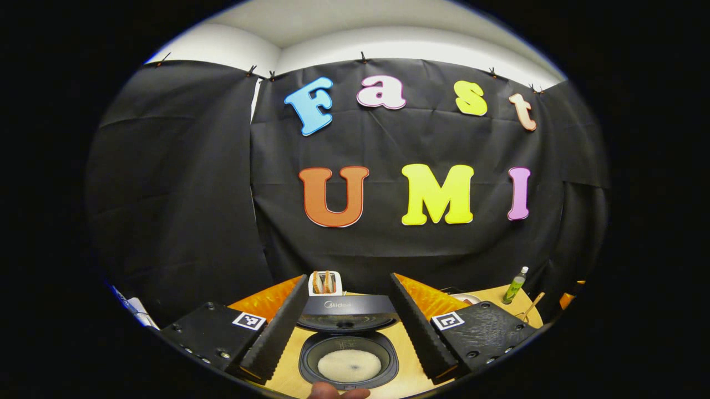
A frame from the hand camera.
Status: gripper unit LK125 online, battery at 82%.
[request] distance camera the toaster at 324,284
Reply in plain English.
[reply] The estimated depth of the toaster at 324,284 from the camera is 21.5 in.
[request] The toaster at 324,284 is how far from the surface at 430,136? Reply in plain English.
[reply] The direct distance between the surface at 430,136 and the toaster at 324,284 works out to 30.9 in.
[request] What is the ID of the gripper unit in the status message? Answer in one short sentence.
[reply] The gripper unit's ID is LK125.
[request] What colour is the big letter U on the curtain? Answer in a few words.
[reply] Orange-brown
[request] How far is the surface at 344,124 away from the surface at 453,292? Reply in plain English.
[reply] The surface at 344,124 and the surface at 453,292 sit about 42.7 in from each other.
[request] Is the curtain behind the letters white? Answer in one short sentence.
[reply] No, the curtain behind the letters is black.
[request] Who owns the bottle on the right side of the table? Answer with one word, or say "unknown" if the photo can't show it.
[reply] Unknown
